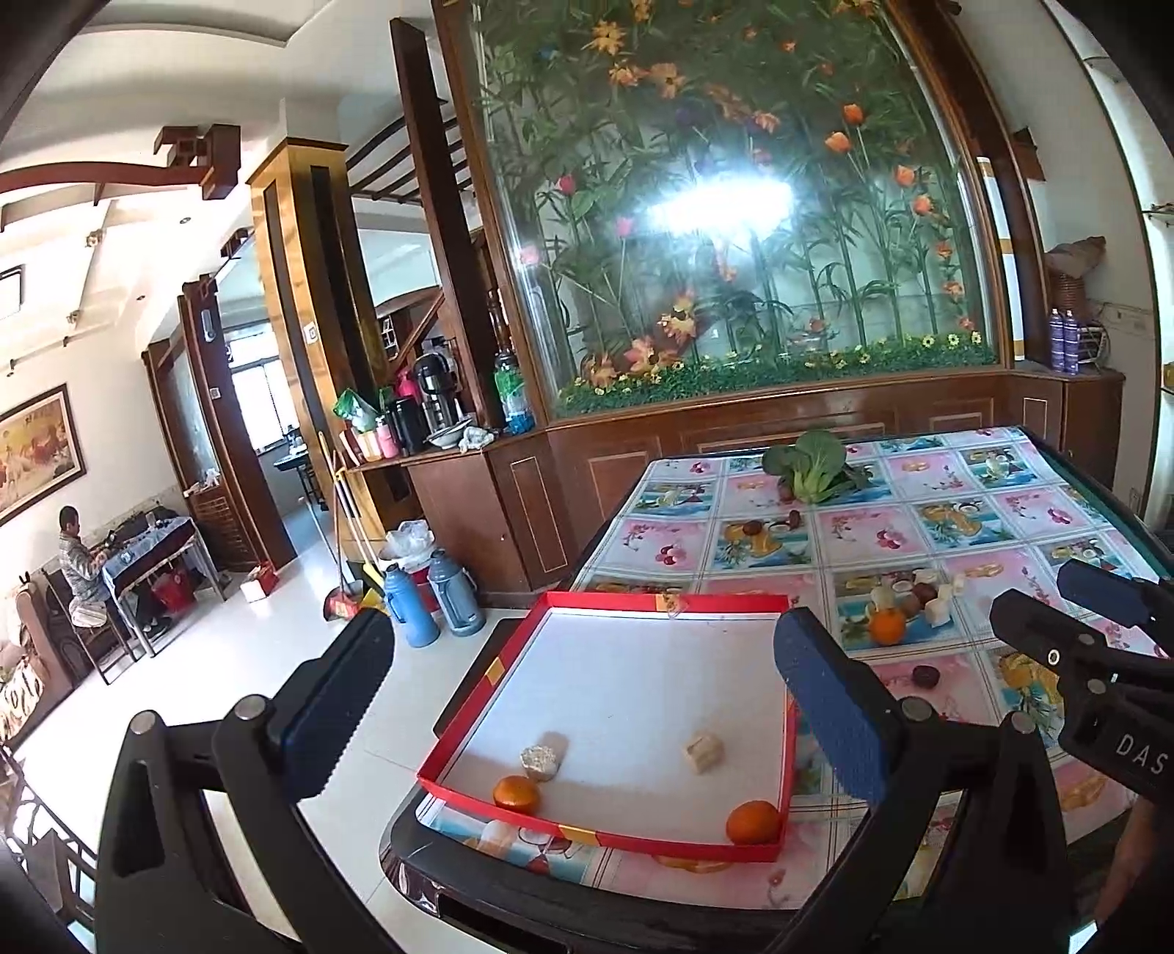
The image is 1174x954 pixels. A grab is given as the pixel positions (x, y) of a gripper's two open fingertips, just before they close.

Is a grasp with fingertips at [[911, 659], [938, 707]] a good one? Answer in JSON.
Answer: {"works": true}

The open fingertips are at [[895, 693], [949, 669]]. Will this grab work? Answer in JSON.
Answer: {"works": true}

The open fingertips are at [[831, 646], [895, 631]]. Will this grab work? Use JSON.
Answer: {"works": false, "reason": "finger_hits_object"}

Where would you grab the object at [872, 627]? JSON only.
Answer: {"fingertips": [[856, 642], [915, 625]]}

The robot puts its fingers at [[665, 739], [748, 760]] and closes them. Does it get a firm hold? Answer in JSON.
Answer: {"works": true}

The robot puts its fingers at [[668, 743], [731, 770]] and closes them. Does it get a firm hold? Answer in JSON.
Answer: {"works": true}

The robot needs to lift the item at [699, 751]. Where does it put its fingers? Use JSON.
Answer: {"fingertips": [[679, 743], [726, 762]]}

